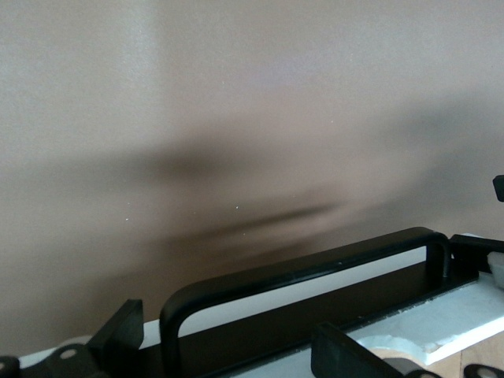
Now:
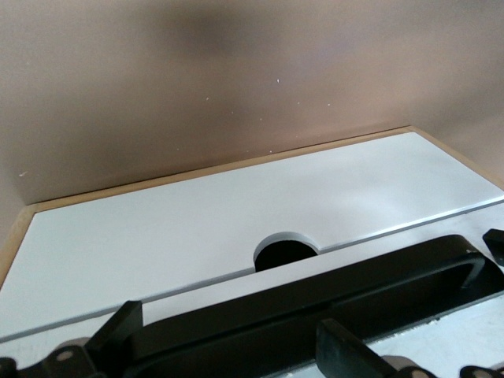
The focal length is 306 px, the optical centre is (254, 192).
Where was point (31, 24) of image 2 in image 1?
[120, 278]
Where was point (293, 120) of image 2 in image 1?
hidden
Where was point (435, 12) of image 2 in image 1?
[373, 229]
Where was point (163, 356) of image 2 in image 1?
moved
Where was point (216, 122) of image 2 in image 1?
hidden
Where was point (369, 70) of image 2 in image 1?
hidden
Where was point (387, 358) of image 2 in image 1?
on the gripper
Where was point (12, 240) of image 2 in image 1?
out of view
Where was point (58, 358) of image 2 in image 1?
on the gripper
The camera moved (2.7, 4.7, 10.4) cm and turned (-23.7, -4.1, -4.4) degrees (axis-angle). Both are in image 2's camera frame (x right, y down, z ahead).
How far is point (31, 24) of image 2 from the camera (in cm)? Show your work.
In image 1: (120, 278)
Lens distortion: small
With the camera's turn undone = (120, 278) rotated by (23.7, 4.1, 4.4) degrees = (147, 139)
Disparity in x = 147 - 31 = 116 px
Pixels from centre = 147 - 254 = -107 px
Depth = (focal length * move right - pixels from centre * move ahead) / disparity = (306 * 2.7 - (-107) * 10.4) / 116 = (826.2 - (-1112.8)) / 116 = 1939 / 116 = 16.7 cm
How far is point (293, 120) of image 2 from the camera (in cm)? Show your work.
In image 1: hidden, so can't triangulate
Depth by eye ≈ 25.5 cm
